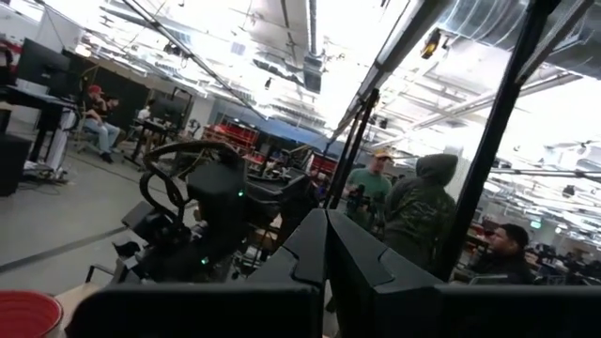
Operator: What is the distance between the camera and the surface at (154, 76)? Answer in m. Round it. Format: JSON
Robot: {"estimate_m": 5.2}
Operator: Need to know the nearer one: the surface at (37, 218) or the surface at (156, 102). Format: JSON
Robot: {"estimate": "surface at (37, 218)"}
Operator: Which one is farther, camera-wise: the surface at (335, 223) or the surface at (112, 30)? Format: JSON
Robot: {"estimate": "surface at (112, 30)"}
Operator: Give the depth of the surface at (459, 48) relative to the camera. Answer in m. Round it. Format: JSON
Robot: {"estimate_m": 3.2}
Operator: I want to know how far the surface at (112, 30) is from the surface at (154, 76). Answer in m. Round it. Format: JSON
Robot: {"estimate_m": 0.9}
